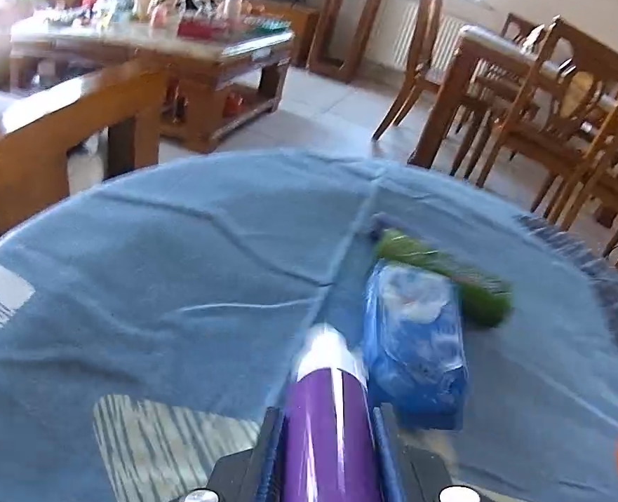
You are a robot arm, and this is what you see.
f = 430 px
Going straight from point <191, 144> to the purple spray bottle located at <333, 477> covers 200 centimeters.
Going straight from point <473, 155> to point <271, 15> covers 207 centimeters.
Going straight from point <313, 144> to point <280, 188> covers 200 centimeters.
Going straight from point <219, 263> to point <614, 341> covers 30 centimeters.
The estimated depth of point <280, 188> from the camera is 31 centimeters.
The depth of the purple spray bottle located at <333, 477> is 8 centimeters.
